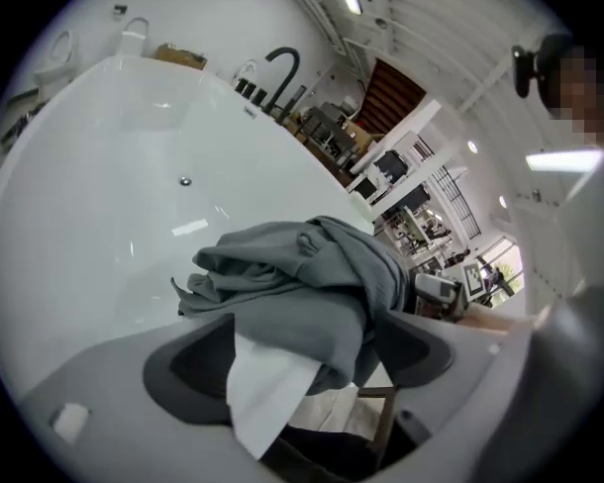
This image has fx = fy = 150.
From where the picture was taken, the spot at pixel (258, 199) is about 58 centimetres away.
The estimated depth of the spot at pixel (300, 134) from the camera is 259 centimetres.
The distance from the camera to the spot at pixel (403, 142) comes out to 277 centimetres.
